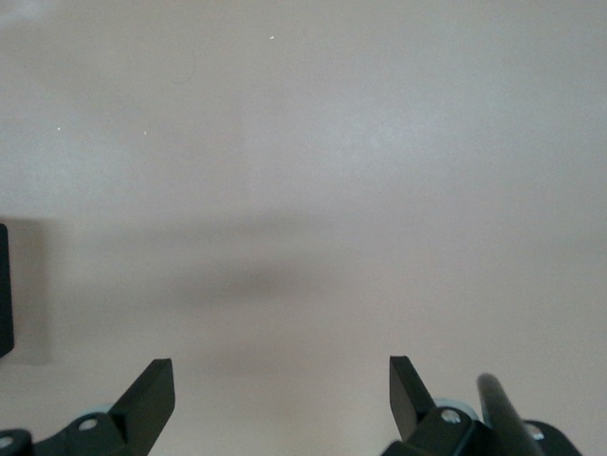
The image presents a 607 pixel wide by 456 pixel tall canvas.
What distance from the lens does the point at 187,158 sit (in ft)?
1.890

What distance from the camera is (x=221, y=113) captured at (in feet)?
1.845

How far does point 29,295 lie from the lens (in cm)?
62.6

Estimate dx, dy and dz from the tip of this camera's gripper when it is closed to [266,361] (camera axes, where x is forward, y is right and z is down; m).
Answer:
(0.462, -0.057, 0.165)

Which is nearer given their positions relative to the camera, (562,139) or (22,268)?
(562,139)

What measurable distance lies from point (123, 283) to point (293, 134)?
0.376 meters

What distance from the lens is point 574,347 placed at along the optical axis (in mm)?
598

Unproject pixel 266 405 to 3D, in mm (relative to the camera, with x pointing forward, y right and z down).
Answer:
(639, -68, 307)

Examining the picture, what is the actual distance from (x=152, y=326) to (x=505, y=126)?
653 millimetres

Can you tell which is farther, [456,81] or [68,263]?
[68,263]

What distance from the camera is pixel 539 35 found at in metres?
0.524

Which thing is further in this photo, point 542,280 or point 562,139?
point 542,280

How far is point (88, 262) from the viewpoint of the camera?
2.008ft

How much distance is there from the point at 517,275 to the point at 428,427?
1.865ft

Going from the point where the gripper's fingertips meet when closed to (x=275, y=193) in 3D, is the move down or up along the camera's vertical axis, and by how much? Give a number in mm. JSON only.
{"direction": "up", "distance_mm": 117}

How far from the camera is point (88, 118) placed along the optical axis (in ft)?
1.879

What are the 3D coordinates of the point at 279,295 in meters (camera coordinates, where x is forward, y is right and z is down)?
(0.606, -0.044, 0.109)

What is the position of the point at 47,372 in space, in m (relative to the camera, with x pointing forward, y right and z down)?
(0.649, -0.461, 0.256)

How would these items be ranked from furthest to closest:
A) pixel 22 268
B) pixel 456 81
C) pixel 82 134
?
1. pixel 22 268
2. pixel 82 134
3. pixel 456 81

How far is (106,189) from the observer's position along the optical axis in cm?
59.0

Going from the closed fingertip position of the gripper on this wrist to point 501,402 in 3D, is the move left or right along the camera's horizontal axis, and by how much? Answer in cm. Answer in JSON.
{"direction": "right", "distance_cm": 9.3}

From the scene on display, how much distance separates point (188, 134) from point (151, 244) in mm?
189

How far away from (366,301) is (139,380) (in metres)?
0.501

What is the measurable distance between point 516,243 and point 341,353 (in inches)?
13.07

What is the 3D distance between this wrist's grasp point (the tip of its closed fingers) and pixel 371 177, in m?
0.442

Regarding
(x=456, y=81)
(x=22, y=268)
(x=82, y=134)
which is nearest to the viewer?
(x=456, y=81)

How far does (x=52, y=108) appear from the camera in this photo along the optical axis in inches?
22.54
